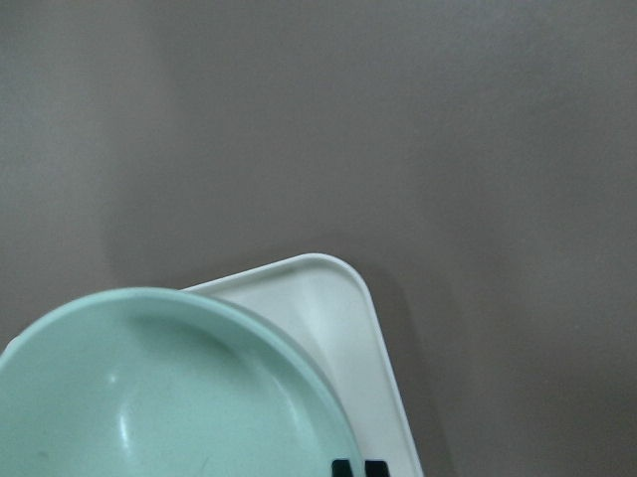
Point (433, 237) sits 10.4 inches from the camera.
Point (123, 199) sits 13.0 inches from the camera.
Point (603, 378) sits 9.5 inches from the camera.
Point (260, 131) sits 11.6 inches from the camera.
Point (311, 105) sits 11.2 inches from the camera.
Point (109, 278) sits 13.3 inches from the camera.
